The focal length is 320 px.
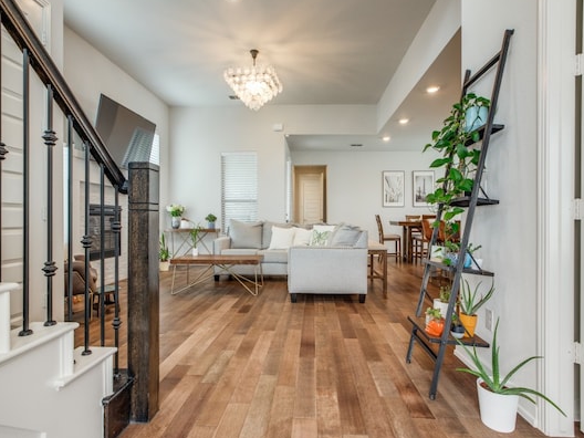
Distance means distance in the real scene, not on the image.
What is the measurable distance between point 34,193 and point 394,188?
293 inches

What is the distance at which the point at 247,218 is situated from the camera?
6.37 m

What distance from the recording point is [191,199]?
6341 millimetres

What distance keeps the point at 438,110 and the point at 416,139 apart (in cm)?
205

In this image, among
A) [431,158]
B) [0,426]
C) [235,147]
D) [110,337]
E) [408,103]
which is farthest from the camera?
[431,158]

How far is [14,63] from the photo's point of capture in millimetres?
2068

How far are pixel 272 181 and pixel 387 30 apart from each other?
129 inches

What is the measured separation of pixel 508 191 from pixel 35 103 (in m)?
3.01

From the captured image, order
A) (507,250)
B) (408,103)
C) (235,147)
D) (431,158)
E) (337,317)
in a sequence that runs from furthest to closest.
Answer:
(431,158) > (235,147) > (408,103) > (337,317) > (507,250)

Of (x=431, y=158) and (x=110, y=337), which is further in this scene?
(x=431, y=158)

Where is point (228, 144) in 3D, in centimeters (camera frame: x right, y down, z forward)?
(-125, -147, 629)

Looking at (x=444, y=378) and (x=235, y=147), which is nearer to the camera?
(x=444, y=378)

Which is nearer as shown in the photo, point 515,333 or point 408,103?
point 515,333

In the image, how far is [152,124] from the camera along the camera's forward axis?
534 centimetres

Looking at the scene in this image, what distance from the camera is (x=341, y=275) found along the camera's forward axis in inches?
146

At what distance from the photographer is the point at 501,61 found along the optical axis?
167 centimetres

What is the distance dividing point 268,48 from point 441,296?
141 inches

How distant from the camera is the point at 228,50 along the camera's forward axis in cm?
415

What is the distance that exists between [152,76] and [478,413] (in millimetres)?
5534

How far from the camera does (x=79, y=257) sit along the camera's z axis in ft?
11.7

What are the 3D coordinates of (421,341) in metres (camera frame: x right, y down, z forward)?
(0.81, 0.76, 2.04)

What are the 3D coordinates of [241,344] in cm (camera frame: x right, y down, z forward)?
(-38, 95, 245)

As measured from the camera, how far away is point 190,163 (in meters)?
6.33
